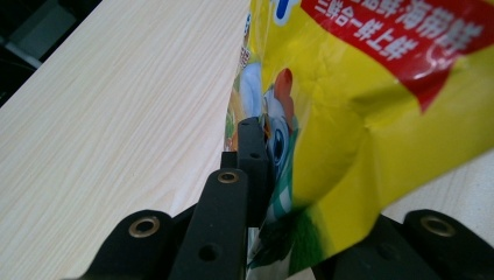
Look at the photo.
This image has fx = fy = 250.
Query: From the pouch near (373, 117), how far is the spot at (146, 66)? I need it in cm. Answer in a sentence.
Result: It's about 29.4 cm.
Query: From the spot at (48, 248), how far is the spot at (453, 46)? I need it in cm. Answer in a sentence.
Result: It's about 29.1 cm.
Query: From the spot at (158, 70), how far is the spot at (259, 219)? I need it in cm. Answer in a sentence.
Result: It's about 24.4 cm.
Query: From the spot at (443, 189), how far is the spot at (246, 176)? I need it in cm. Answer in a sentence.
Result: It's about 12.6 cm.
Query: Depth to the spot at (453, 46), please. I need it in cm. Tell me briefly.
Result: 3.9 cm, roughly.
